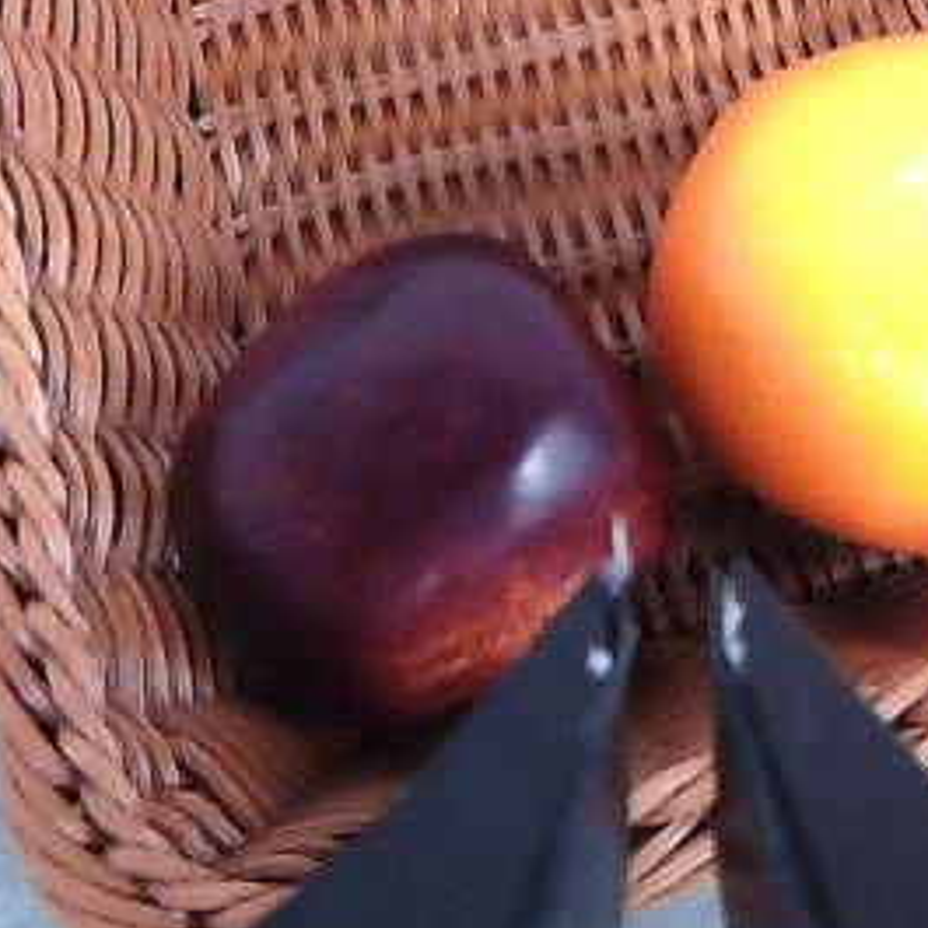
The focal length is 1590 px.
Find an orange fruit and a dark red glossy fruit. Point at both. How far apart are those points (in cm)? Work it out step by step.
Orange fruit: pixel (915, 253), depth ≈ 21.1 cm
Dark red glossy fruit: pixel (411, 467), depth ≈ 19.8 cm
Gap in the image plane ≈ 7.0 cm
Depth gap = 21.1 - 19.8 = 1.3 cm
Straight-line distance = √(gap in the image plane² + depth gap²) = √(7.0² + 1.3²) = 7.1 cm
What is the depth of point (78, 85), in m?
0.248
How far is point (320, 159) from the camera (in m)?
0.281
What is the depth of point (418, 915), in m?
0.079
